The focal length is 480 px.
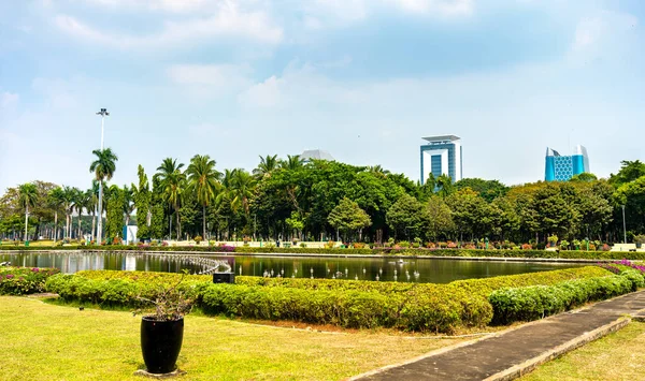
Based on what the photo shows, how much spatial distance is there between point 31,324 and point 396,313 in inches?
341

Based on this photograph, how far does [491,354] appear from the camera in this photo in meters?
8.37

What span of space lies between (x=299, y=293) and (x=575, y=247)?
1986 inches

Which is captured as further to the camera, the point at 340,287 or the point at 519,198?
the point at 519,198

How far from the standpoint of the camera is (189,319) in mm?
12797

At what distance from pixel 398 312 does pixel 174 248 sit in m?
55.3

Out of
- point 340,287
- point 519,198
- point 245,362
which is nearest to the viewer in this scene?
point 245,362

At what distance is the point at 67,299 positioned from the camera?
51.8ft

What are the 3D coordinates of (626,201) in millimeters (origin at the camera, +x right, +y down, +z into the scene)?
(42773, 1514, 67688)

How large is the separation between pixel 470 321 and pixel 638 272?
1351 centimetres

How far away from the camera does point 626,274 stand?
63.4 ft

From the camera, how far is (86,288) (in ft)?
49.6

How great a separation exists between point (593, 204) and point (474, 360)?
66.1 meters

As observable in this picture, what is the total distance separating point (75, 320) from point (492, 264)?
3651cm

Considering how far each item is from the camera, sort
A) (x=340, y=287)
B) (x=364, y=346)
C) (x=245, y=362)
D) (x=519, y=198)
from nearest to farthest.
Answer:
(x=245, y=362) → (x=364, y=346) → (x=340, y=287) → (x=519, y=198)

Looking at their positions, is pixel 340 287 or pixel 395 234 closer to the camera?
pixel 340 287

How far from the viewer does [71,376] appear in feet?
23.5

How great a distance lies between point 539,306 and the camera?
12.4 m

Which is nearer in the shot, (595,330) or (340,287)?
(595,330)

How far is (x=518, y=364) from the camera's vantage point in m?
7.68

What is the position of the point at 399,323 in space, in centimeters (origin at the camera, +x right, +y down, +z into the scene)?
(180, 312, 1125)

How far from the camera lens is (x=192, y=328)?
11391mm

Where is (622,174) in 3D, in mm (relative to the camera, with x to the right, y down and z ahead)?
(49744, -2670, 79562)
